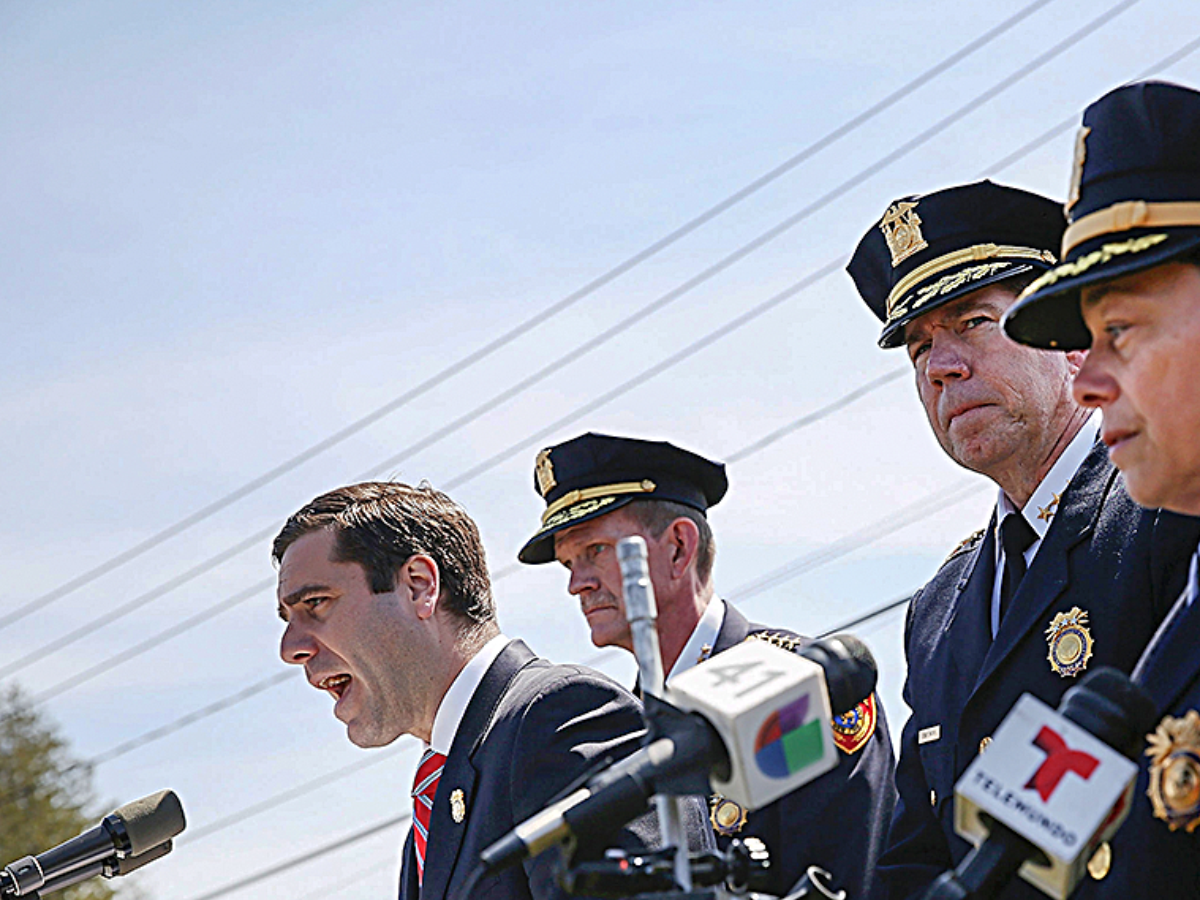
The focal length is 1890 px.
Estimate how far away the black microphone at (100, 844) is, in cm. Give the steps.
Edges: (0, 886), (176, 794)
Real size parallel to the image plane ≈ 42.4 cm
Size in pixels = √((176 - 0)² + (886 - 794)²) = 199 px
Distance = focal length · real size / size in pixels = 1890 · 42.4 / 199 = 402.7 cm
